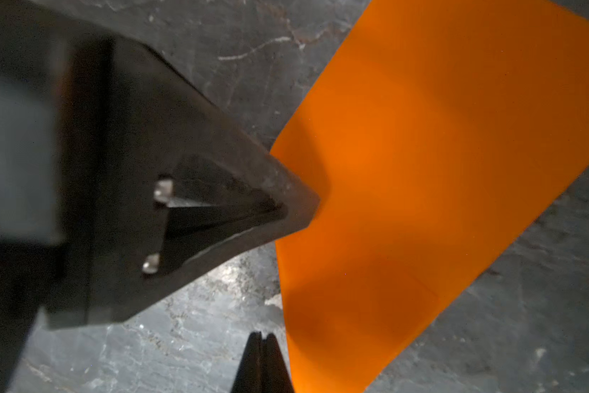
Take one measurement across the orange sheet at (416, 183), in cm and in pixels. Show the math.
Physical size ≈ 10.1 cm
Edge pixels: (315, 83), (494, 259)
Apparent size = √((494 - 315)² + (259 - 83)²) = 251 px
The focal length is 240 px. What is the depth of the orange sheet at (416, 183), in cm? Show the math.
Distance from the camera = focal length × physical size / apparent size = 240 × 10.1 / 251 = 9.7 cm
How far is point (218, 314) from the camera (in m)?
0.12
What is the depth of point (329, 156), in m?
0.10
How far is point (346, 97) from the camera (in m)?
0.10
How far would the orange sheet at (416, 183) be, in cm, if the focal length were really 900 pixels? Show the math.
Distance from the camera = focal length × physical size / apparent size = 900 × 10.1 / 251 = 36.2 cm
